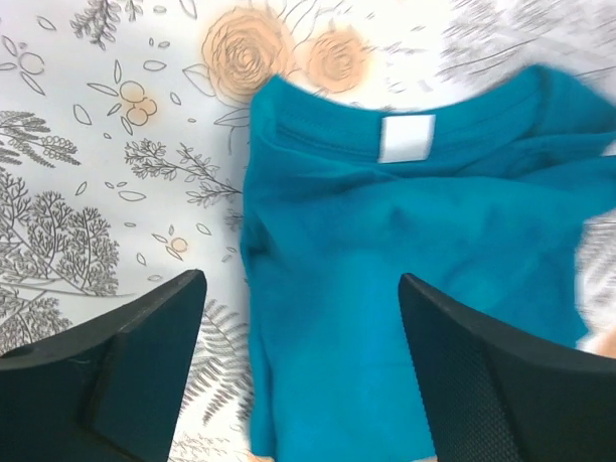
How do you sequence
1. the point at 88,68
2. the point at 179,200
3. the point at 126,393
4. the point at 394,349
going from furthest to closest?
the point at 394,349
the point at 179,200
the point at 88,68
the point at 126,393

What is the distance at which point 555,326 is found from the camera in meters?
0.247

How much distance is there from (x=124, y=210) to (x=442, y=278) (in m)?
0.160

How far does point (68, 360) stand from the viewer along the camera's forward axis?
66 millimetres

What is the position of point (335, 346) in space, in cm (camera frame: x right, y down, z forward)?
(1.4, 5.8, 19.9)

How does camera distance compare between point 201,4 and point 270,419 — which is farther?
point 270,419

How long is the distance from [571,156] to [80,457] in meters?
0.256

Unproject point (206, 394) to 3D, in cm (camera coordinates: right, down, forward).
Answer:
(-6.0, 9.6, 22.9)

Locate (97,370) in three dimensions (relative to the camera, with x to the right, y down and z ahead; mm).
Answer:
(-40, 27, 74)

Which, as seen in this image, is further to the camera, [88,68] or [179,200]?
[179,200]

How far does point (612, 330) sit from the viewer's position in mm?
318

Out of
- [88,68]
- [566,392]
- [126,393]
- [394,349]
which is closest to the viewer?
[566,392]

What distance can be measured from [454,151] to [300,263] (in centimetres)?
10.3

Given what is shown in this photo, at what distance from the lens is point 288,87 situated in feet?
0.583

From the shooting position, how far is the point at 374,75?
0.625ft

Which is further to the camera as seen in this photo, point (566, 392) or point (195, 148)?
point (195, 148)

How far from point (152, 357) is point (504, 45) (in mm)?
217

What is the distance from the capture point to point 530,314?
23.9 centimetres

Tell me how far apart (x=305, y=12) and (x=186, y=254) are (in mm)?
125

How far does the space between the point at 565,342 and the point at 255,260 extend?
0.684 ft

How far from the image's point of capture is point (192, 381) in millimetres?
224

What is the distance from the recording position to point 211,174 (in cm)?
18.6

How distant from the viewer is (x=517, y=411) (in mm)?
67
